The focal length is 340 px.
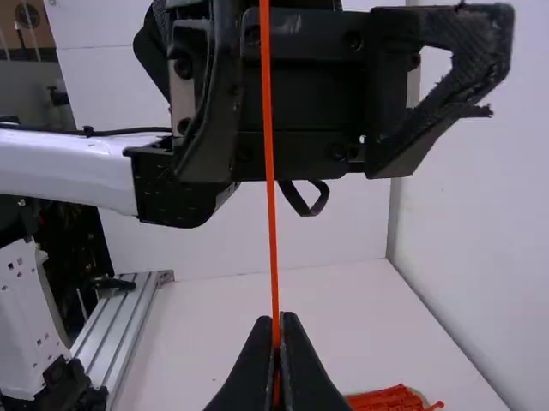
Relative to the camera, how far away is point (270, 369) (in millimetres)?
65

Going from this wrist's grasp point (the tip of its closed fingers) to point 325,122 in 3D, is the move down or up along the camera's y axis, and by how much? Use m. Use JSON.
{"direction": "up", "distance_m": 0.073}

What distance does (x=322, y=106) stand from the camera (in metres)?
0.144

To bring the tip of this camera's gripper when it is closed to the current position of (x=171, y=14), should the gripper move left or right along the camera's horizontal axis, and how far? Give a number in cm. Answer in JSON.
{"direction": "left", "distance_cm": 3.6}

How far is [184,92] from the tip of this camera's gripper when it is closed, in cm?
8.9

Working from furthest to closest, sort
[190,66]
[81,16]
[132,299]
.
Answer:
[132,299] > [81,16] > [190,66]

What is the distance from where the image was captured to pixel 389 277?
0.910 metres

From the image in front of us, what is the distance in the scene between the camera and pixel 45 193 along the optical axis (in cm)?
27.2

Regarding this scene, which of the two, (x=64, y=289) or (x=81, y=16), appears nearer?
(x=81, y=16)

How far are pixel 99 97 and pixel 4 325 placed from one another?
0.563 metres

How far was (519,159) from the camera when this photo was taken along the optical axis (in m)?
0.528

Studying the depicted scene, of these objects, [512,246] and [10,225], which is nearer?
[10,225]

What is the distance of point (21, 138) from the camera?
267 mm

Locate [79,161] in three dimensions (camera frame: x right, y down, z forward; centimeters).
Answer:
(-14.8, -3.6, 25.1)

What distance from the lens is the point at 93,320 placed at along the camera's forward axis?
2.445ft

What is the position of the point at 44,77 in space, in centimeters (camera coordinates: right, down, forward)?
(-109.2, -62.4, 157.1)

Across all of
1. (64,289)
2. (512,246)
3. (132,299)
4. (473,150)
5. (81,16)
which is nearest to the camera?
(512,246)

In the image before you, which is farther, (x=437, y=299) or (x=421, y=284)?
(x=421, y=284)

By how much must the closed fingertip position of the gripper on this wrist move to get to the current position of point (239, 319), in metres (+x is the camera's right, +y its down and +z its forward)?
(-0.084, 0.222, 0.686)

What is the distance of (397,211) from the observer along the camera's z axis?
94.9 cm

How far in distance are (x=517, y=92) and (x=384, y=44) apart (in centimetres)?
53.5

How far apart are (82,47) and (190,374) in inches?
28.15

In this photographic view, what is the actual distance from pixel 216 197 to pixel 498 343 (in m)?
0.626

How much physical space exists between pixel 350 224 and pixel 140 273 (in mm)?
597

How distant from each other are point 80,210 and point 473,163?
1656mm

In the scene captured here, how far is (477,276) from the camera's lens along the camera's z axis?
2.114 ft

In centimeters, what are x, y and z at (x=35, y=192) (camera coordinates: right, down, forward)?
(-19.8, -1.4, 27.4)
